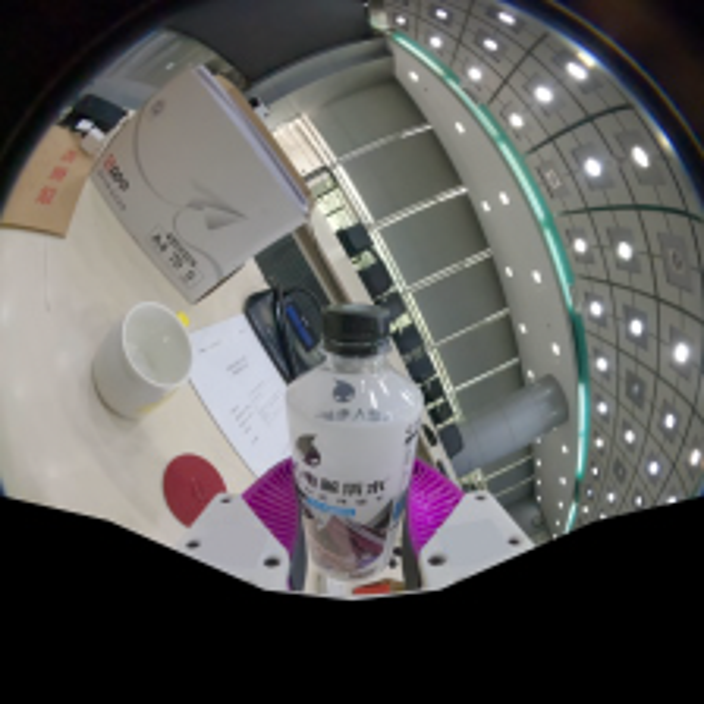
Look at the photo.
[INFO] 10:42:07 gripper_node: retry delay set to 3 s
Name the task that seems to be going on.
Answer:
Gripping a plastic bottle
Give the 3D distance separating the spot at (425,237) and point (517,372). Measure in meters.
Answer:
3.87 meters or so.
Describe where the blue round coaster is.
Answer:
The round coaster is red, not blue; it's on the table at the lower left.
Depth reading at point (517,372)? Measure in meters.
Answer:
It's about 5.78 meters away.
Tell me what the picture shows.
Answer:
A fisheye view shows a gripper with purple fingers around a bottle, by a pale table holding a cup, a box and papers, in a large room with many ceiling lights.
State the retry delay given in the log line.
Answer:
3 s
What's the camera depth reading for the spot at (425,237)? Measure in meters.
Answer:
About 4.63 meters.
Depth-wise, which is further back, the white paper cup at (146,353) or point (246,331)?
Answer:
Farther: point (246,331)
